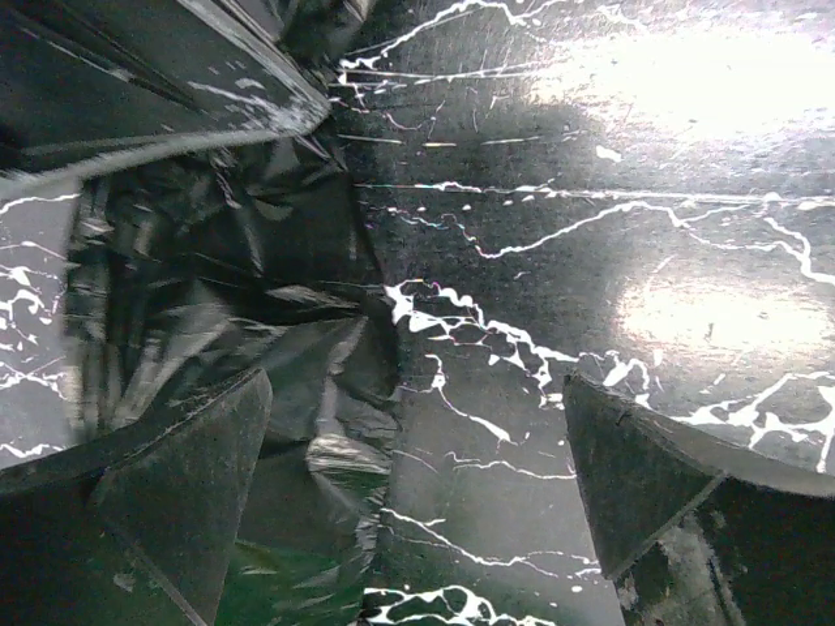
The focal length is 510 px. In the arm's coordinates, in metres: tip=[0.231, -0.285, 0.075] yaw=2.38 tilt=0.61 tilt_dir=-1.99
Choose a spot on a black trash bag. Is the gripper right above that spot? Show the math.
Black trash bag: pixel (222, 264)
Where the gripper would land: (449, 322)
Offset right in the picture ~ -0.071 m
Offset up in the picture ~ 0.029 m
Picture right, in the arm's axes = (cos(yaw), sin(yaw)) = (cos(2.38), sin(2.38)) = (-0.724, 0.690)
Picture up, in the arm's axes = (-sin(yaw), cos(yaw)) = (-0.690, -0.724)
Move = offset right * picture right + offset up * picture up = -0.071 * (-0.724, 0.690) + 0.029 * (-0.690, -0.724) = (0.031, -0.070) m
New position = tip + move = (0.231, -0.285) + (0.031, -0.070) = (0.262, -0.355) m
Distance to move = sqrt(0.031**2 + (-0.070)**2) = 0.077 m
Lined up (within 0.02 m)? 0.077 >= 0.02, so no
